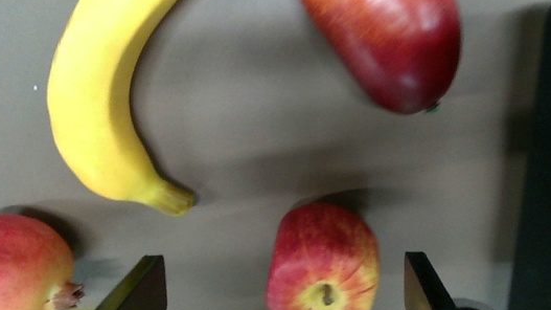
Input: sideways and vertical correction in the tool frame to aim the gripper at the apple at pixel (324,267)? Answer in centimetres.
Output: right by 1.7 and down by 2.7
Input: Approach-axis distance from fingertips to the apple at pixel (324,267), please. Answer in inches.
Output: 2.0
